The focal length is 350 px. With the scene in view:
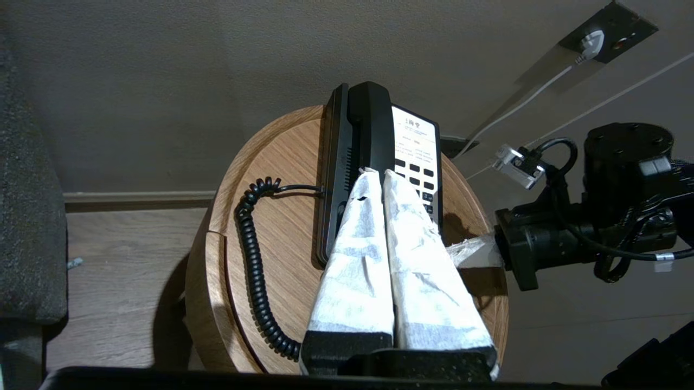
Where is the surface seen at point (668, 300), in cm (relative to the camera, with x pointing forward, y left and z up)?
(78.5, -71.5, -22.8)

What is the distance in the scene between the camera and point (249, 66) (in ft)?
1.566

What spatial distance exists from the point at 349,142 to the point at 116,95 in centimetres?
33.0

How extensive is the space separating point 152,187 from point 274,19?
51.0 centimetres

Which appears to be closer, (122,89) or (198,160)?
(122,89)

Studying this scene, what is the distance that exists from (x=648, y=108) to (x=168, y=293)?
3.858 ft

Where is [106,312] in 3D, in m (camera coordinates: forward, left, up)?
(0.743, 0.517, -0.241)

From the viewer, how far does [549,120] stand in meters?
0.911

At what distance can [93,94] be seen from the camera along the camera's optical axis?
455 millimetres

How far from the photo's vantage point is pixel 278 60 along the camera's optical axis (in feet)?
1.581

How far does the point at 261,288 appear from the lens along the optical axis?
0.318 metres

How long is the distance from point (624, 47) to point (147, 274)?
1078mm

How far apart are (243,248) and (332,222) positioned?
0.089m

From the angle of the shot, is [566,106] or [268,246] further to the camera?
[566,106]

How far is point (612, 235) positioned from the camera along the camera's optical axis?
30.4 cm

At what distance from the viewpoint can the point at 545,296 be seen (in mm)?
1029

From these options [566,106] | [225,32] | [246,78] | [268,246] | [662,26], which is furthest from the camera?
[566,106]

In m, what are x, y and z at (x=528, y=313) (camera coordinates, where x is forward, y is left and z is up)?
(1.077, -0.551, -0.353)

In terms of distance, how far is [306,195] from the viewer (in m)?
0.391

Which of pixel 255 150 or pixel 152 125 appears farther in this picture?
pixel 152 125

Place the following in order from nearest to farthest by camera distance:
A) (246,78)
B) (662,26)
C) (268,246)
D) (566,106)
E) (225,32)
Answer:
(268,246) < (225,32) < (246,78) < (662,26) < (566,106)

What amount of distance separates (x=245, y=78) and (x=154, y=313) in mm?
593

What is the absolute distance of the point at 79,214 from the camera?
767 millimetres
